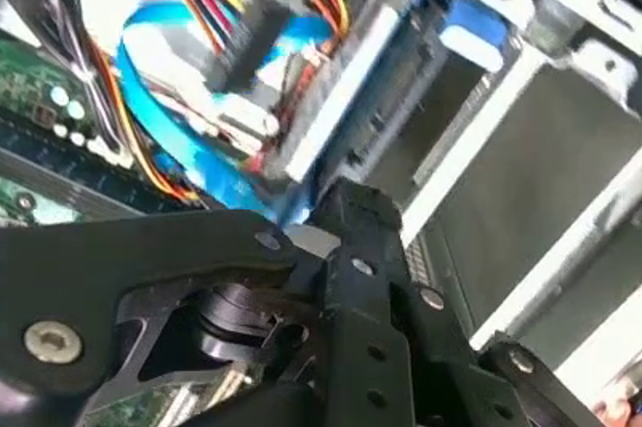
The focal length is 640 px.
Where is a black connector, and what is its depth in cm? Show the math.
Pixel: (263, 19)
Edges: (221, 91), (274, 0)
Size in pixels = sqrt((274 - 221)^2 + (91 - 0)^2) = 105 px
True size: about 2.4 cm
Depth = focal length * true size / size in pixels = 640 * 2.4 / 105 = 14.6 cm
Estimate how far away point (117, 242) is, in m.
0.092
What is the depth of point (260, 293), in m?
0.107
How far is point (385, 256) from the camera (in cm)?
12.9
